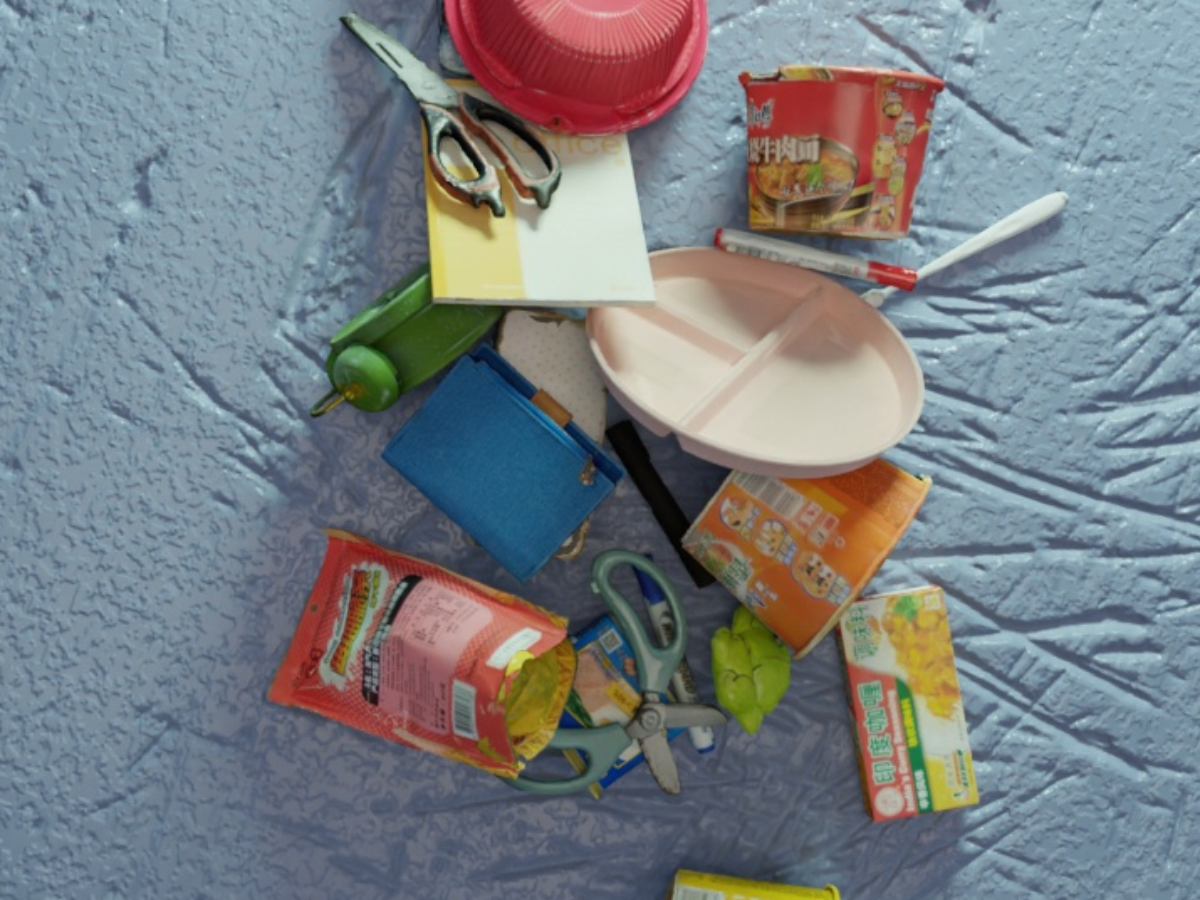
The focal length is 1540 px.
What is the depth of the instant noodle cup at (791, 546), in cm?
103.9
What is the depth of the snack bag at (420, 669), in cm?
102.1
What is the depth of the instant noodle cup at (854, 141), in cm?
105.6
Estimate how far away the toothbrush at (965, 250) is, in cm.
111.2
